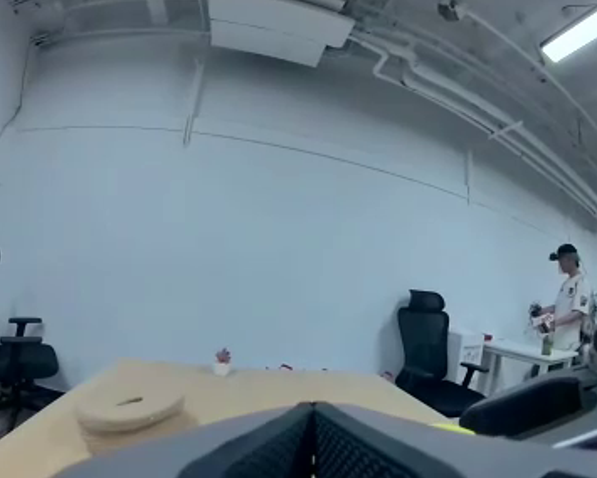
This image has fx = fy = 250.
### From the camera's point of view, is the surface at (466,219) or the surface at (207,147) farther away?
The surface at (466,219) is further.

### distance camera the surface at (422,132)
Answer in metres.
About 2.29 metres from the camera.

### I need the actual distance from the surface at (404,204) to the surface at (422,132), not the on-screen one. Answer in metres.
Just about 0.84 metres.

